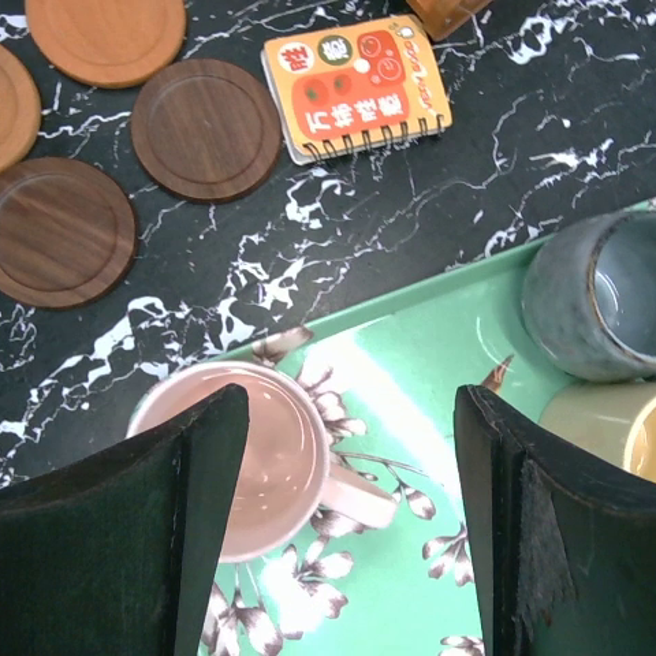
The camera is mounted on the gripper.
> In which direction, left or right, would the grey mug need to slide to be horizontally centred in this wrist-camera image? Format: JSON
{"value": "left"}
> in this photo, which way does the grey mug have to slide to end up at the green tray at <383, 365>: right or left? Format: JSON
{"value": "left"}
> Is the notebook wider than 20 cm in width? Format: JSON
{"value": false}
